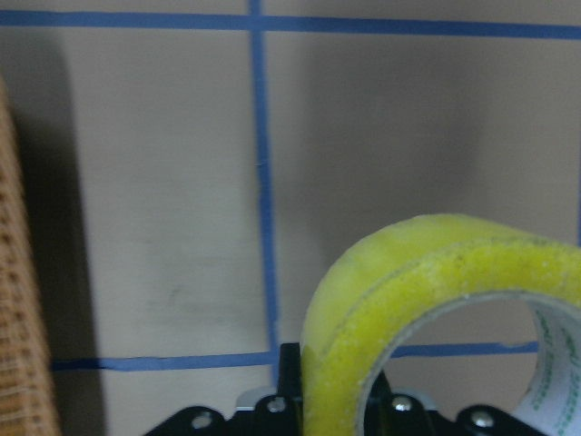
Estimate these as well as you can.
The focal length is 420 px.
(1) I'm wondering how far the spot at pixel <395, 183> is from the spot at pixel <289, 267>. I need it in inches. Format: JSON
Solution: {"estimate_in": 3.9}
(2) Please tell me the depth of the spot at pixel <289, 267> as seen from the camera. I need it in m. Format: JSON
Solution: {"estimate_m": 0.314}
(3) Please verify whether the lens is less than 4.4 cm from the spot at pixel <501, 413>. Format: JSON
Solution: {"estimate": false}
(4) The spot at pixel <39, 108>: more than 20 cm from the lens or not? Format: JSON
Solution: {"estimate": true}
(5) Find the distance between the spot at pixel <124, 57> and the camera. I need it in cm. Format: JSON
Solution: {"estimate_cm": 28.6}
